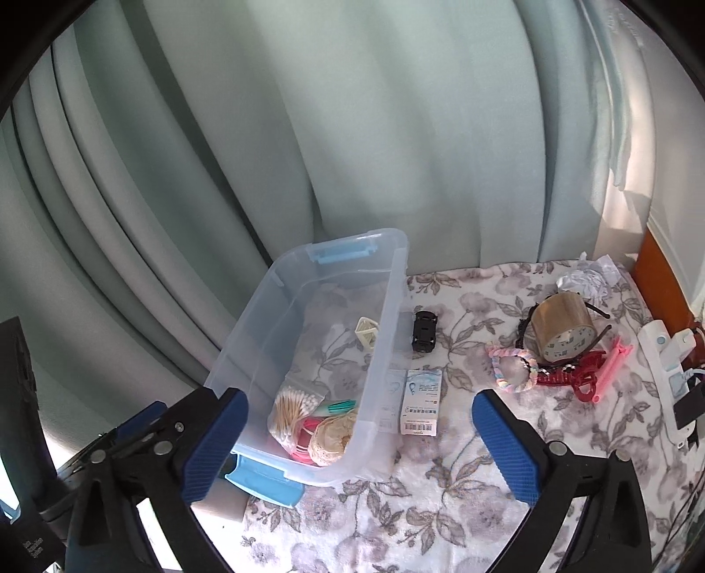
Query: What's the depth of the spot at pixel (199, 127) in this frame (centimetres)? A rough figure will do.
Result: approximately 31 centimeters
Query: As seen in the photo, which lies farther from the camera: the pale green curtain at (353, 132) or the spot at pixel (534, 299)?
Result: the spot at pixel (534, 299)
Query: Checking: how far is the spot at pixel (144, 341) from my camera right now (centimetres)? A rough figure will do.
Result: approximately 27 centimeters
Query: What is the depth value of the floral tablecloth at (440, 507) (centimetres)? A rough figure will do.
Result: approximately 24 centimeters
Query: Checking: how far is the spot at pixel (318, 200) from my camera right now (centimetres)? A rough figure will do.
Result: approximately 42 centimeters
